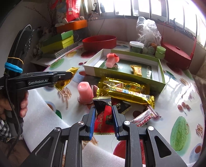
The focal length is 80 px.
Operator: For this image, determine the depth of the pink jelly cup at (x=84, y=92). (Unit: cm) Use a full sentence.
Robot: The pink jelly cup at (x=84, y=92) lies at roughly 16.4 cm from the camera.
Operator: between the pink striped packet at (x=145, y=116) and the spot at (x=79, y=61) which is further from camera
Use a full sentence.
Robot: Checking the pink striped packet at (x=145, y=116) against the spot at (x=79, y=61), the farther from the camera turns out to be the spot at (x=79, y=61).
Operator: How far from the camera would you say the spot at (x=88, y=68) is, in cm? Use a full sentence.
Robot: From the lens, the spot at (x=88, y=68) is about 23.6 cm away.
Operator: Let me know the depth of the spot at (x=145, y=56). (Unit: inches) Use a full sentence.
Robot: Along the camera's viewing axis, the spot at (x=145, y=56) is 10.2 in out.
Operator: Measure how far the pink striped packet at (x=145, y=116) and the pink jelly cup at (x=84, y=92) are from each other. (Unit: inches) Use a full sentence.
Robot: Between the pink striped packet at (x=145, y=116) and the pink jelly cup at (x=84, y=92), the distance is 5.2 in.
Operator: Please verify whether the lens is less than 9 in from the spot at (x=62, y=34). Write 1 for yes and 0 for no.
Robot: 0
